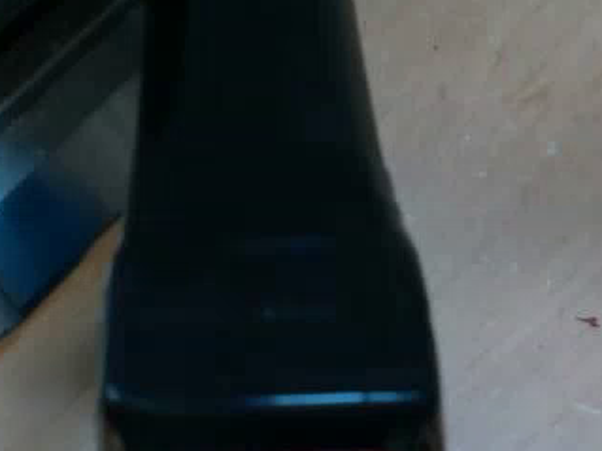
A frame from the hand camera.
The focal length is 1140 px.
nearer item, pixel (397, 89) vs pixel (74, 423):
pixel (74, 423)
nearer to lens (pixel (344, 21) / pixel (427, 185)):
pixel (344, 21)
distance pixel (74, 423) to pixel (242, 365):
225 millimeters
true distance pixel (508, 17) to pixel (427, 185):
64 millimeters
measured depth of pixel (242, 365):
81 millimeters
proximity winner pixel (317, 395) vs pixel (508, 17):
pixel (317, 395)
